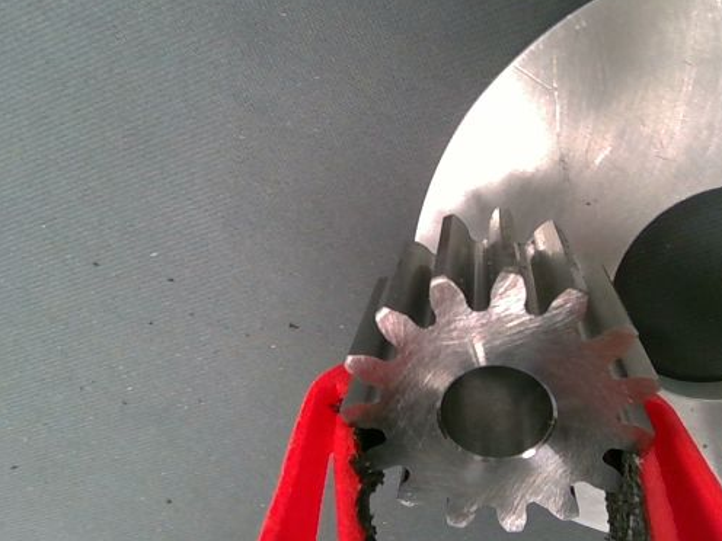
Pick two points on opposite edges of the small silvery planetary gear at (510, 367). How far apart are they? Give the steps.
Actual span ≈ 4.1 cm
Endpoints: (378, 467), (613, 291)
Apparent span = √((613 − 378)² + (467 − 291)²) = 294 px
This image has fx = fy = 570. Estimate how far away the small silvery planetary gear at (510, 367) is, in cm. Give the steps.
Distance from the camera = focal length × actual span ÷ apparent span = 570 × 4.1 ÷ 294 = 7.9 cm
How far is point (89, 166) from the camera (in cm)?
12.6
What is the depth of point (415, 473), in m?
0.079
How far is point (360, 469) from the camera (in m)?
0.076
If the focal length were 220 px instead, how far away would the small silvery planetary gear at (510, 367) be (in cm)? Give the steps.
Distance from the camera = focal length × actual span ÷ apparent span = 220 × 4.1 ÷ 294 = 3.1 cm
